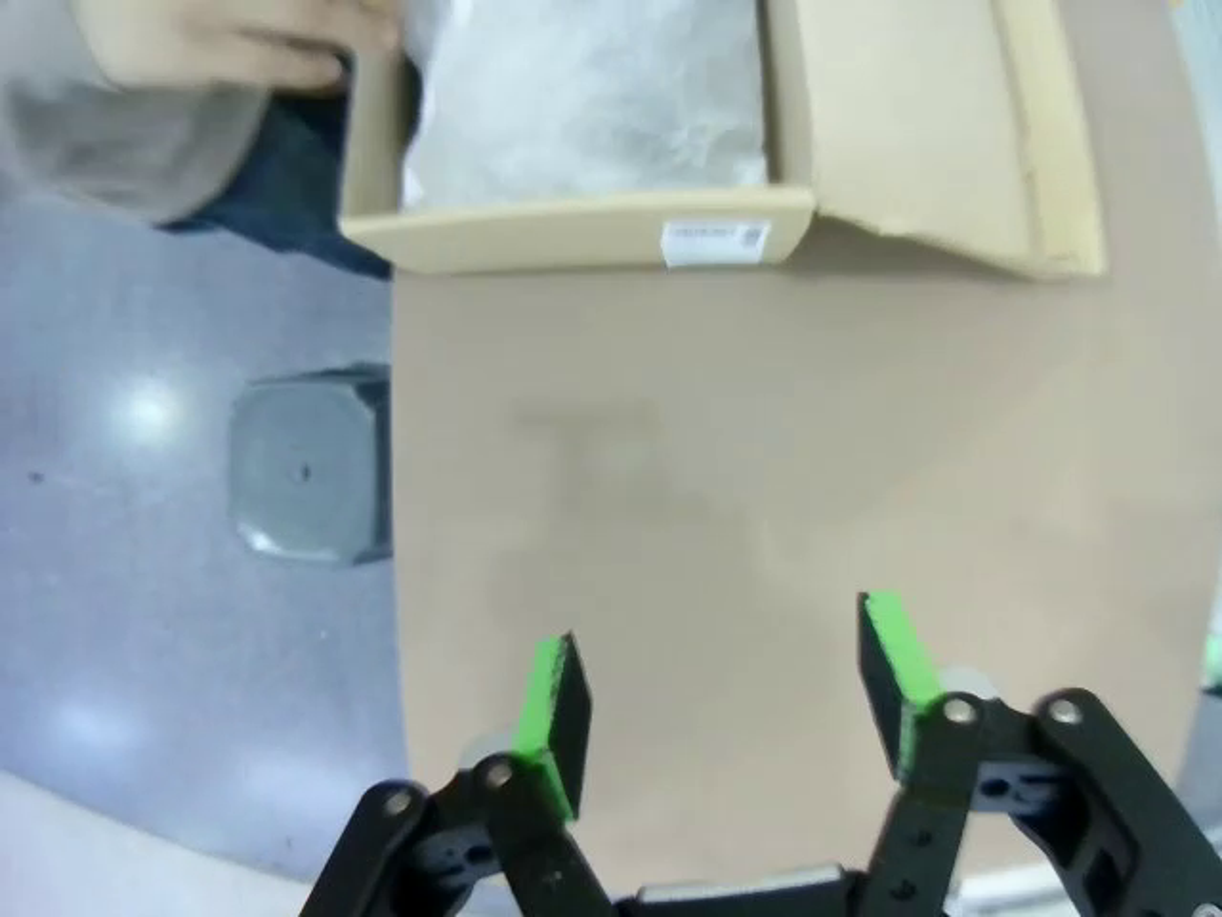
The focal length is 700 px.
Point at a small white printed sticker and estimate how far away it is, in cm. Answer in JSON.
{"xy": [694, 243], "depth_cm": 32.6}
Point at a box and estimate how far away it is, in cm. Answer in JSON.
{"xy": [927, 123], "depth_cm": 30.6}
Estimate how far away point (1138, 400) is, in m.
0.378
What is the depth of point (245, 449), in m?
0.939
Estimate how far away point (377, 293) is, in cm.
132.2
